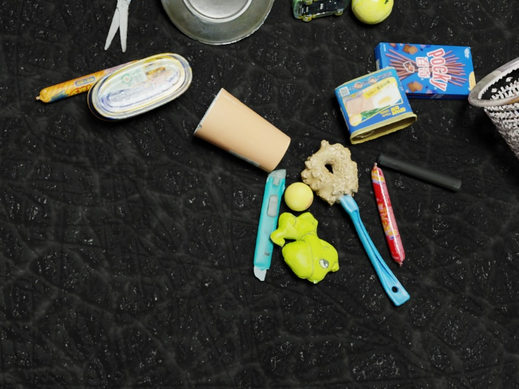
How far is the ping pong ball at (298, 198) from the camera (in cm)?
93.6
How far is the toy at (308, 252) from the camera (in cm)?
91.9
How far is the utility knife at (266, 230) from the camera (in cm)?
93.1
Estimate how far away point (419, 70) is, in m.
1.04
